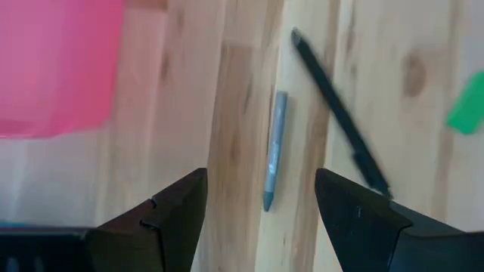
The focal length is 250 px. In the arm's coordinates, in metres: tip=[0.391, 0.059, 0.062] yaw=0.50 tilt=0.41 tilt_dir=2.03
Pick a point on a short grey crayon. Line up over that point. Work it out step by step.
Short grey crayon: at (275, 148)
Where the gripper would land: (256, 169)
Gap right in the image ≈ 0.014 m
Gap up in the image ≈ 0.016 m
Image right, in the arm's axes = (cos(yaw), sin(yaw)) = (cos(0.50), sin(0.50)) = (0.878, 0.479)
Image up, in the arm's axes = (-sin(yaw), cos(yaw)) = (-0.479, 0.878)
Move = gap right × image right + gap up × image up = 0.014 × (0.878, 0.479) + 0.016 × (-0.479, 0.878) = (0.005, 0.021) m
New position = tip + move = (0.391, 0.059) + (0.005, 0.021) = (0.396, 0.080) m
Distance to move = √(0.005² + 0.021²) = 0.022 m
Already lined up (within 0.02 m)? 0.022 ≥ 0.02, so no
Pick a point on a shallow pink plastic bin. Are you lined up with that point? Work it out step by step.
Shallow pink plastic bin: at (57, 64)
Where the gripper would land: (256, 169)
Gap right in the image ≈ -0.150 m
Gap up in the image ≈ 0.080 m
Image right, in the arm's axes = (cos(yaw), sin(yaw)) = (cos(0.50), sin(0.50)) = (0.878, 0.479)
Image up, in the arm's axes = (-sin(yaw), cos(yaw)) = (-0.479, 0.878)
Move = gap right × image right + gap up × image up = -0.150 × (0.878, 0.479) + 0.080 × (-0.479, 0.878) = (-0.170, -0.002) m
New position = tip + move = (0.391, 0.059) + (-0.170, -0.002) = (0.221, 0.057) m
Distance to move = √((-0.170)² + (-0.002)²) = 0.170 m
Lined up (within 0.02 m)? 0.170 ≥ 0.02, so no
